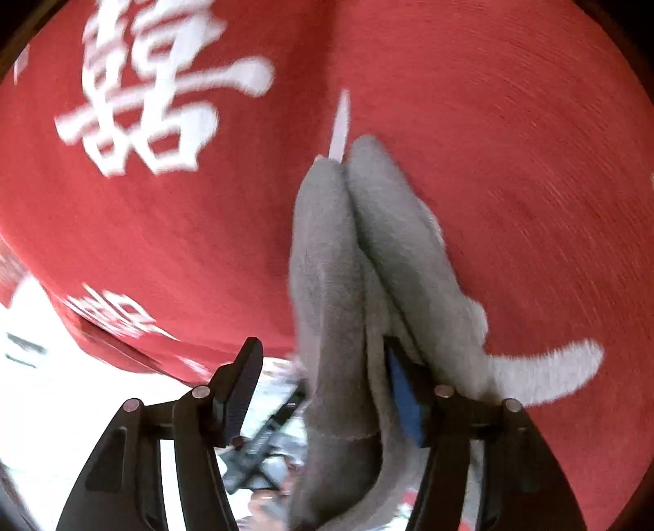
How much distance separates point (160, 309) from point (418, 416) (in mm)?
476

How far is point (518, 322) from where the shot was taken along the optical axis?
0.079 m

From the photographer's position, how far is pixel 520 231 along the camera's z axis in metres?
0.071

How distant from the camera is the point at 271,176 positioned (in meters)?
0.272

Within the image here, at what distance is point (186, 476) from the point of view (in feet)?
0.143

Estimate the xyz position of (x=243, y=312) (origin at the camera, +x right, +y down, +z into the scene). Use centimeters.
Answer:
(-14.7, 6.5, 46.7)

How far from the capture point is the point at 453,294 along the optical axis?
10.3 centimetres

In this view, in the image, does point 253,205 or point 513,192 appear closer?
point 513,192

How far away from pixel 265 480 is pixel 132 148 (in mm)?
414

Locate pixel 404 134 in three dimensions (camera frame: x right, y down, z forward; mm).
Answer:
(45, -77, 114)

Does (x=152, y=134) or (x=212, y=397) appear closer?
(x=212, y=397)

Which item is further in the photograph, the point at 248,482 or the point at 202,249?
the point at 202,249

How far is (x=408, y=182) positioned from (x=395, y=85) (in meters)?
0.058

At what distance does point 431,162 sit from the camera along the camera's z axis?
0.104 meters

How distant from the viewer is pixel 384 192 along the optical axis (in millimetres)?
130

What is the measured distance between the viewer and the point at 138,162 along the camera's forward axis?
20.5 centimetres

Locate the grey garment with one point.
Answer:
[339,262]

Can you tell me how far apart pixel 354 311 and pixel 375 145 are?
0.101 metres
